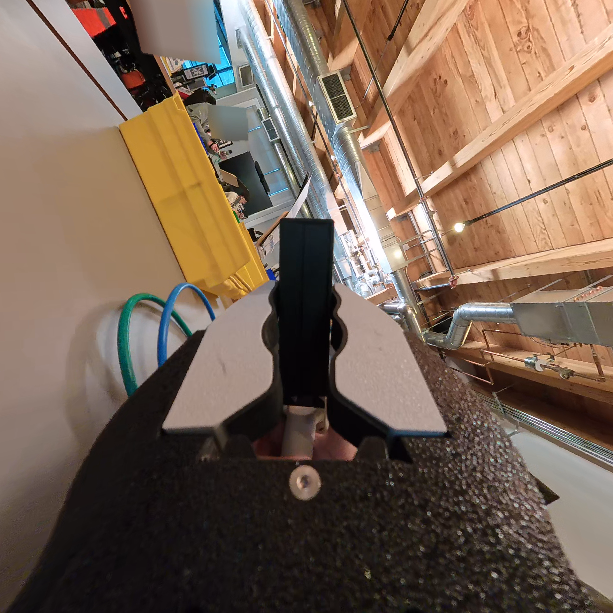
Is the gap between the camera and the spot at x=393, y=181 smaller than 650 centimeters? Yes.
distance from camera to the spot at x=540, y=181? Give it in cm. 233.8 centimeters.
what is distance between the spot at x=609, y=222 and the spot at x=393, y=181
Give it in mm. 2909 millimeters.
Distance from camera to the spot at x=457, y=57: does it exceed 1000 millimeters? Yes.
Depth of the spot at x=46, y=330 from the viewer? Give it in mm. 127 millimeters.
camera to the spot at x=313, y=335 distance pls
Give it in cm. 12.1 centimeters.
